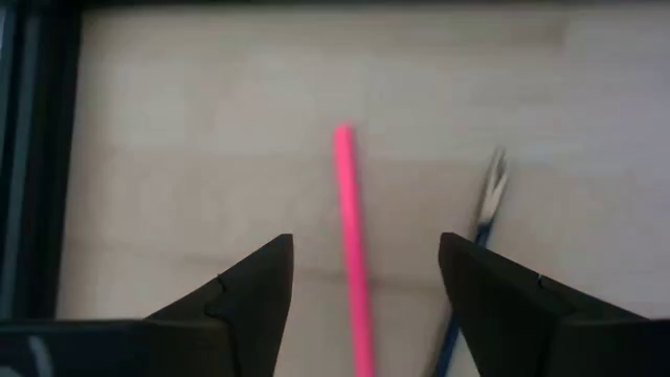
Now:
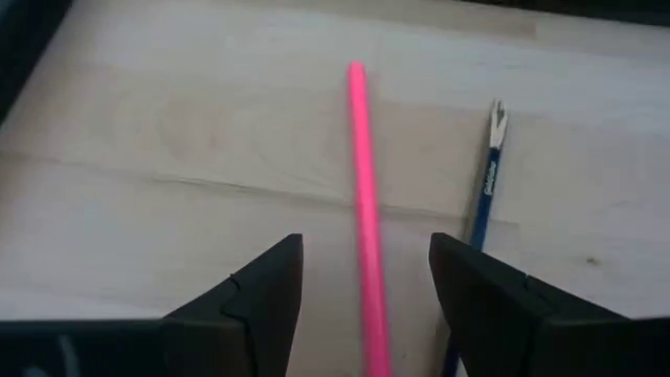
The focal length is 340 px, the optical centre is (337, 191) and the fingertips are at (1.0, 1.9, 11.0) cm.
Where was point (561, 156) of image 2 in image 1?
[568, 216]
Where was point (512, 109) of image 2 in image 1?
[519, 155]
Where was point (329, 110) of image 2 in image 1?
[318, 179]
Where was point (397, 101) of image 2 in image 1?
[386, 161]
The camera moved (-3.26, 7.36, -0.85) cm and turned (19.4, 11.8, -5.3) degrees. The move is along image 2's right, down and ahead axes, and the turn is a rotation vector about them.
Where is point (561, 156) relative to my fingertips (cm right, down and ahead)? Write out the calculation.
Match in image 1: (568, 216)
Lens distortion: small
Corrected for the turn = (568, 216) rotated by (-19.4, -11.8, 5.3) degrees = (484, 348)
Shift in y = 348 - 156 = 192 px
Pixels from centre = 348 - 191 = 157 px
Depth = (focal length * move down - pixels from centre * move ahead) / shift = (340 * 7.36 - 157 * (-0.85)) / 192 = (2502.4 - (-133.45)) / 192 = 2635.85 / 192 = 13.7 cm
Right of the camera = (x - centre x) * depth / focal length = (561 - 337) * 13.7 / 340 = 9.0 cm
Down from the camera = (y - centre y) * depth / focal length = (156 - 191) * 13.7 / 340 = -1.4 cm
From the fingertips = (right, down, depth) - fingertips = (9.0, -1.4, 13.7) - (1.0, 1.9, 11.0) = (8.0, -3.3, 2.7) cm
Between the fingers? no
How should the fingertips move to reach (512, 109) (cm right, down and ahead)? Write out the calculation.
Match in image 1: (519, 155)
Lens distortion: small
Corrected for the turn = (519, 155) rotated by (-19.4, -11.8, 5.3) degrees = (437, 283)
Shift in y = 283 - 109 = 174 px
Pixels from centre = 283 - 191 = 92 px
Depth = (focal length * move down - pixels from centre * move ahead) / shift = (340 * 7.36 - 92 * (-0.85)) / 174 = (2502.4 - (-78.2)) / 174 = 2580.6 / 174 = 14.8 cm
Right of the camera = (x - centre x) * depth / focal length = (512 - 337) * 14.8 / 340 = 7.6 cm
Down from the camera = (y - centre y) * depth / focal length = (109 - 191) * 14.8 / 340 = -3.6 cm
From the fingertips = (right, down, depth) - fingertips = (7.6, -3.6, 14.8) - (1.0, 1.9, 11.0) = (6.6, -5.5, 3.8) cm
Between the fingers? no
